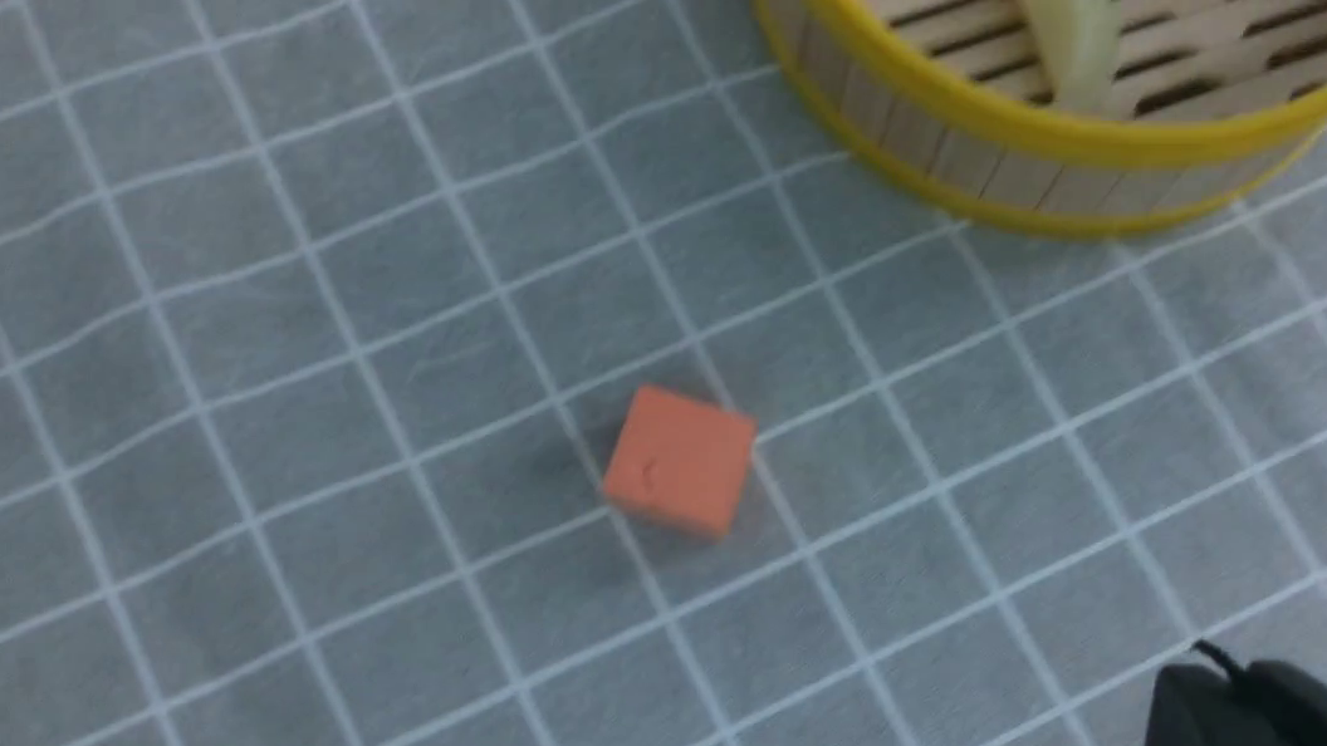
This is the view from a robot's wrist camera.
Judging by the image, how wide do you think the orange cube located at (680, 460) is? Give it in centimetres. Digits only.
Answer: 3.9
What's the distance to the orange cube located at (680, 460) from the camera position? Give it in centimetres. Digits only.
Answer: 32.9
